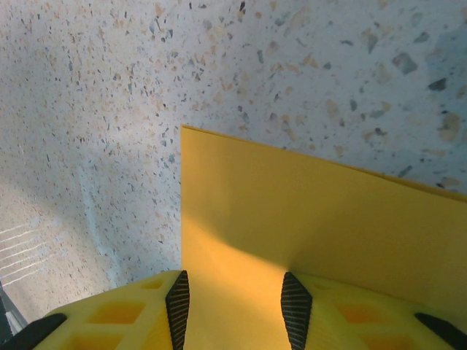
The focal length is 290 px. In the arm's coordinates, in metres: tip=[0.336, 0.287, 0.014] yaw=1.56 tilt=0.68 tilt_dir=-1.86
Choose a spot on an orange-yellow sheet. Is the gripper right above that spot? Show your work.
Orange-yellow sheet: pixel (268, 211)
Where the gripper would land: (254, 271)
Gap right in the picture ~ 0.006 m
Gap up in the picture ~ 0.024 m
Picture right, in the arm's axes = (cos(yaw), sin(yaw)) = (cos(1.56), sin(1.56)) = (0.011, 1.000)
Picture up, in the arm's axes = (-sin(yaw), cos(yaw)) = (-1.000, 0.011)
Move = gap right * picture right + gap up * picture up = 0.006 * (0.011, 1.000) + 0.024 * (-1.000, 0.011) = (-0.024, 0.006) m
New position = tip + move = (0.336, 0.287) + (-0.024, 0.006) = (0.312, 0.293) m
Length of the move = sqrt((-0.024)**2 + 0.006**2) = 0.025 m
Lined up (within 0.02 m)? 0.025 >= 0.02, so no
